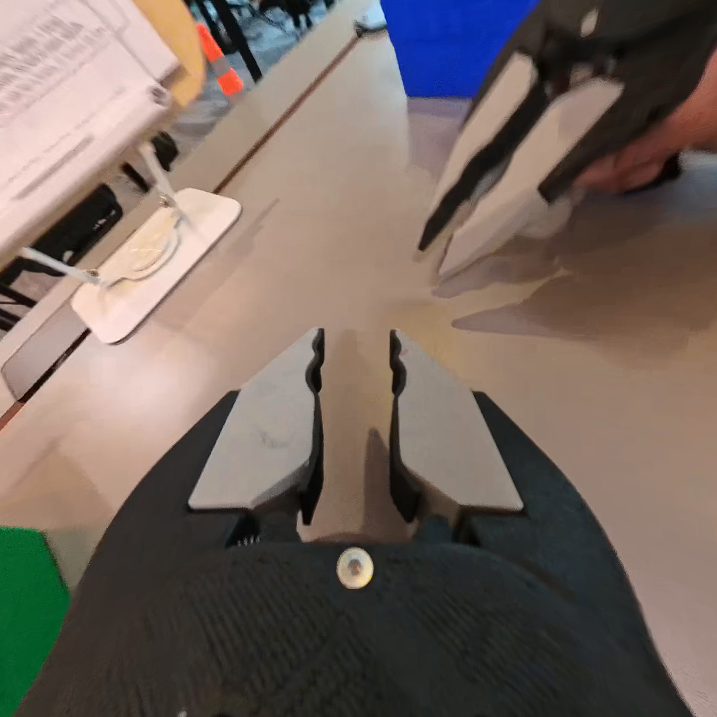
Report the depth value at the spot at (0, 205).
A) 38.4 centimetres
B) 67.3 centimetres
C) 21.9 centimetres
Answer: C) 21.9 centimetres
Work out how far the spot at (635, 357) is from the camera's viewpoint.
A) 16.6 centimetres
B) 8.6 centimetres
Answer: A) 16.6 centimetres
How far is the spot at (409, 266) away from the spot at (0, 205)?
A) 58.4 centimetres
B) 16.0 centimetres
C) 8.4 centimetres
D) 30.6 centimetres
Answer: D) 30.6 centimetres
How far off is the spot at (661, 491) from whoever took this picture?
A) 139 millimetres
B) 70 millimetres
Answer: A) 139 millimetres
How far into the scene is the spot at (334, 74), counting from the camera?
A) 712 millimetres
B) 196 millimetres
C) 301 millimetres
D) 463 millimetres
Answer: D) 463 millimetres
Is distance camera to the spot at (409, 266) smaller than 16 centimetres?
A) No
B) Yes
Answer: A) No
